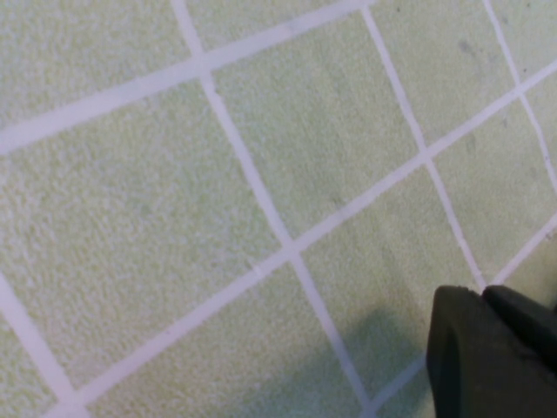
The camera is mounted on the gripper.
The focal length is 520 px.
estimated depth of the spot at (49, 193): 0.085 meters
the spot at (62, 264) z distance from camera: 0.084 meters
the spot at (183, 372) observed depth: 0.093 meters
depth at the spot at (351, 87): 0.122 meters
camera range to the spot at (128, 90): 0.093 meters
